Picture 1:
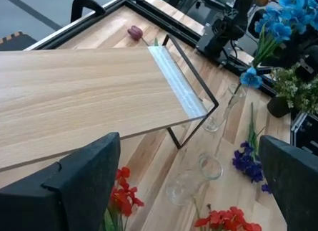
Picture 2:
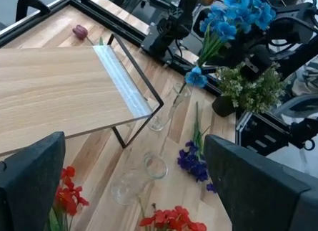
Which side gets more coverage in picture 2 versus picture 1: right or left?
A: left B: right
B: right
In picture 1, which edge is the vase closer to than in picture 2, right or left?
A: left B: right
B: right
